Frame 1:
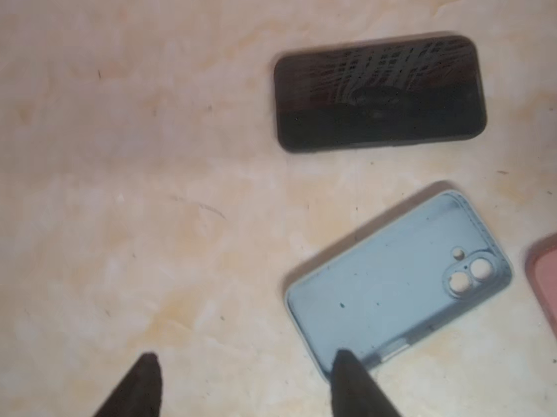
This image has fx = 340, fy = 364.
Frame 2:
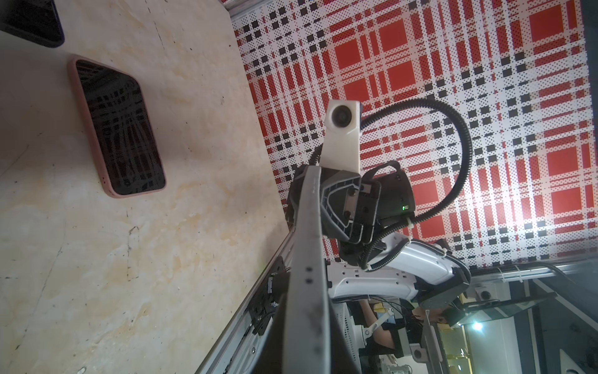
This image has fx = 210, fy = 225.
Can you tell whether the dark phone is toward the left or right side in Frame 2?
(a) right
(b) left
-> (b)
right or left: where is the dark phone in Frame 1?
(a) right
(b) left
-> (a)
